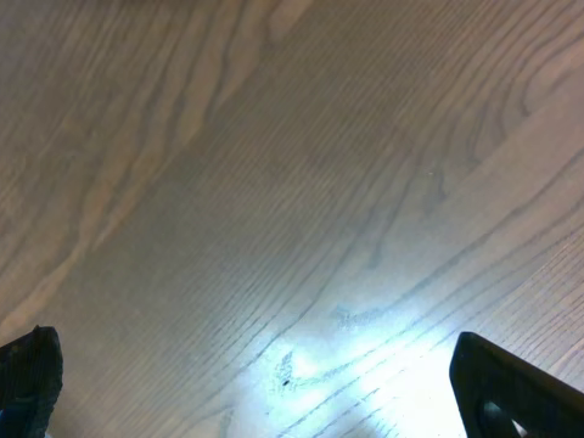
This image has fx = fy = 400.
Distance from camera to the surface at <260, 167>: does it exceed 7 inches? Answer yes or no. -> Yes.
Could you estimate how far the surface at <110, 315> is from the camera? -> About 13.0 inches.
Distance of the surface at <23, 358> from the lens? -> About 3.0 inches.
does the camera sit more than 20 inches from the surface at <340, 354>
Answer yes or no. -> No.
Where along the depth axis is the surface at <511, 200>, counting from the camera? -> About 12.9 inches.
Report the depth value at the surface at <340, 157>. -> About 12.5 inches.
